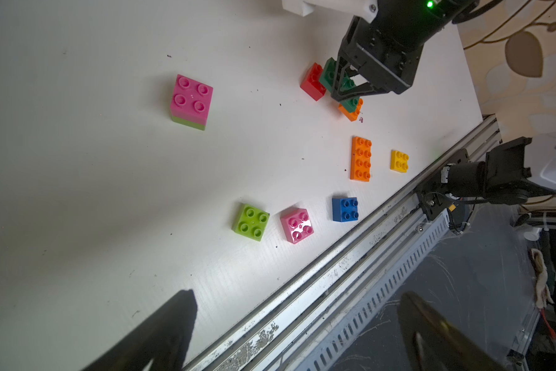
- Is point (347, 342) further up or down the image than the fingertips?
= Down
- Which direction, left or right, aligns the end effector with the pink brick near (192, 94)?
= left
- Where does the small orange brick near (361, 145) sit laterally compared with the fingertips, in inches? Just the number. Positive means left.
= -4.1
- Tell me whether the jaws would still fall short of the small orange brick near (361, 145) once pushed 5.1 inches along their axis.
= Yep
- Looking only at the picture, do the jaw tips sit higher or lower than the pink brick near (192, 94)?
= Lower
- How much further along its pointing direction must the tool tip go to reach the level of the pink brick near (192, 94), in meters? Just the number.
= 0.147
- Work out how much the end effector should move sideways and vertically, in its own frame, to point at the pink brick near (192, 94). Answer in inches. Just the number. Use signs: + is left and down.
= 3.8, -2.7
